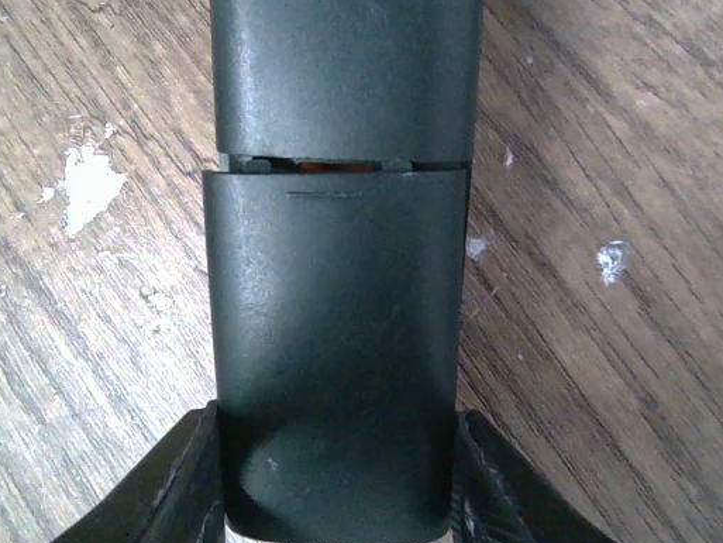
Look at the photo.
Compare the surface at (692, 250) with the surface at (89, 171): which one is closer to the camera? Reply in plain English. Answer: Looking at the surface at (692, 250) and the surface at (89, 171), the camera sits closer to the surface at (692, 250).
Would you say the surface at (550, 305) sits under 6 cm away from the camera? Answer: no
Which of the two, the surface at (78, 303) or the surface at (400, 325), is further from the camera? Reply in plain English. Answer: Given the surface at (78, 303) and the surface at (400, 325), the farther one from the lens is the surface at (78, 303).
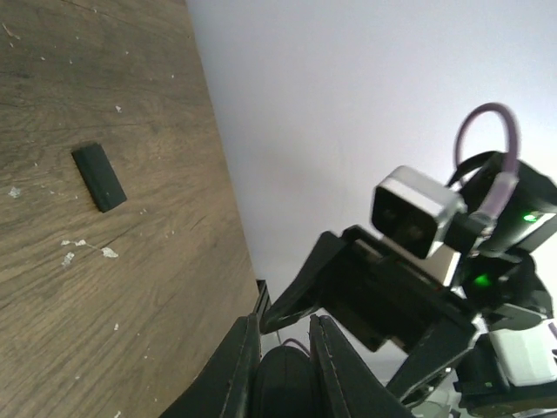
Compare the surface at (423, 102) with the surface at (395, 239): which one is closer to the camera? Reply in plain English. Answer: Looking at the surface at (423, 102) and the surface at (395, 239), the camera sits closer to the surface at (395, 239).
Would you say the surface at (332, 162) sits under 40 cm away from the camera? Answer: no
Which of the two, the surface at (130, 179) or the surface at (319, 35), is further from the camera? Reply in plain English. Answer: Given the surface at (130, 179) and the surface at (319, 35), the farther one from the lens is the surface at (319, 35).
